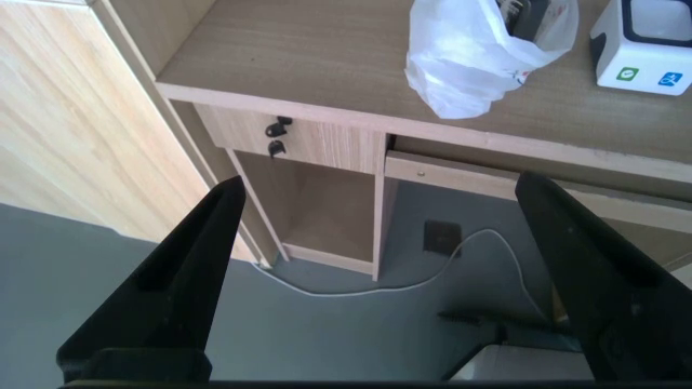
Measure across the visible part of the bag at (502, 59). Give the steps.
True size ≈ 16.2 cm
Opposite edges: (407, 59), (556, 59)
Size in the image = 556 − 407 = 149 px
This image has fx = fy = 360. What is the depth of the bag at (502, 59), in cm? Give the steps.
Distance from the camera = focal length × true size ÷ size in the image = 360 × 16.2 ÷ 149 = 39.1 cm
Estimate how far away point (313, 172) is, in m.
1.131
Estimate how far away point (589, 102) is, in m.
0.444
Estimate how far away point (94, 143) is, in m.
0.657
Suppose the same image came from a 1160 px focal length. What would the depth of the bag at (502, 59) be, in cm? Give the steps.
Distance from the camera = focal length × true size ÷ size in the image = 1160 × 16.2 ÷ 149 = 126.1 cm
